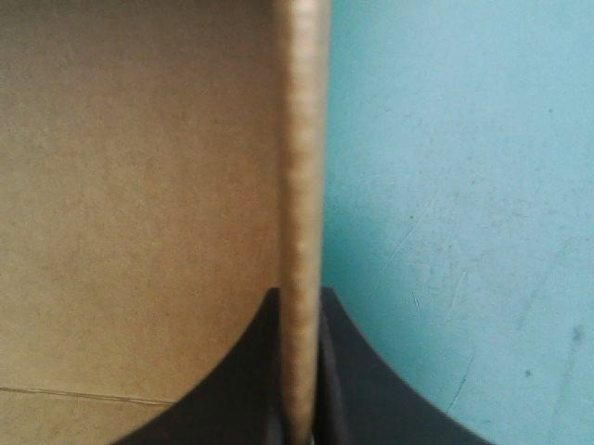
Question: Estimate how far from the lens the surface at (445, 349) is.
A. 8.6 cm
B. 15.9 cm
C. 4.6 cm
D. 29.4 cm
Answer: D

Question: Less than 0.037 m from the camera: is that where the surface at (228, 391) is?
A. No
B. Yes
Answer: A

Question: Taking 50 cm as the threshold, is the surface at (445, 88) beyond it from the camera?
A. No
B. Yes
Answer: A

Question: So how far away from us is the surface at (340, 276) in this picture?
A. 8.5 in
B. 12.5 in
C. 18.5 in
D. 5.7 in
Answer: B

